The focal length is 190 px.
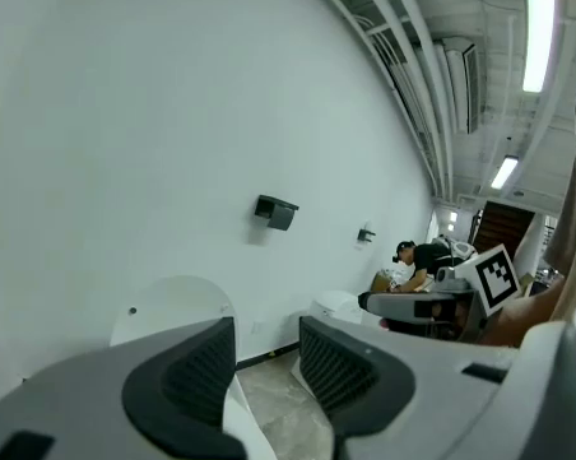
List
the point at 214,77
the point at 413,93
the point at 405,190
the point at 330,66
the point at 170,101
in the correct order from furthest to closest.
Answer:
the point at 405,190 > the point at 413,93 > the point at 330,66 > the point at 214,77 > the point at 170,101

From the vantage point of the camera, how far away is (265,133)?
81.8 centimetres

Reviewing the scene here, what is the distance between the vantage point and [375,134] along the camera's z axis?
153.5cm

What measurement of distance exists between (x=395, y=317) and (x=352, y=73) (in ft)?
5.25

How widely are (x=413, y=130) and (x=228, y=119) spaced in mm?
2436

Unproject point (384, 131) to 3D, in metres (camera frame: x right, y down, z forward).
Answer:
(0.934, -0.928, 1.645)

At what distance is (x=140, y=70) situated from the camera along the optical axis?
41.4 centimetres

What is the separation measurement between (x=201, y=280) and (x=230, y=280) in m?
0.42

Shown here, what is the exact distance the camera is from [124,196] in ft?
1.65

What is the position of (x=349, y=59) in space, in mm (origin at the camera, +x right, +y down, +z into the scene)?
(476, -1226, 1098)

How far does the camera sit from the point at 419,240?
4.09 m

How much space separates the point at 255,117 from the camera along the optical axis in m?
0.76

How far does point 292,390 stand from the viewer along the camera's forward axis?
105.8 cm

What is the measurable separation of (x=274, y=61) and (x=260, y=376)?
5.929 ft

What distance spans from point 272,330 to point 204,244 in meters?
0.80

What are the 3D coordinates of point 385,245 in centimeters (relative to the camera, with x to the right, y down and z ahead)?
(122.8, 19.3, 231.7)

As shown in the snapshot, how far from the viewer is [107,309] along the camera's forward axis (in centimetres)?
52.0

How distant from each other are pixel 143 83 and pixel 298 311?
1527mm

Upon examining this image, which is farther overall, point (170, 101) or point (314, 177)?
point (314, 177)

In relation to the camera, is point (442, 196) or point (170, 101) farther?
point (442, 196)

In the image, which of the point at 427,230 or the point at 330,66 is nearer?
the point at 330,66

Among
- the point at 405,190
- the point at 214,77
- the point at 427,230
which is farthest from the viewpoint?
the point at 427,230

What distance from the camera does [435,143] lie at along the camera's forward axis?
2235 millimetres
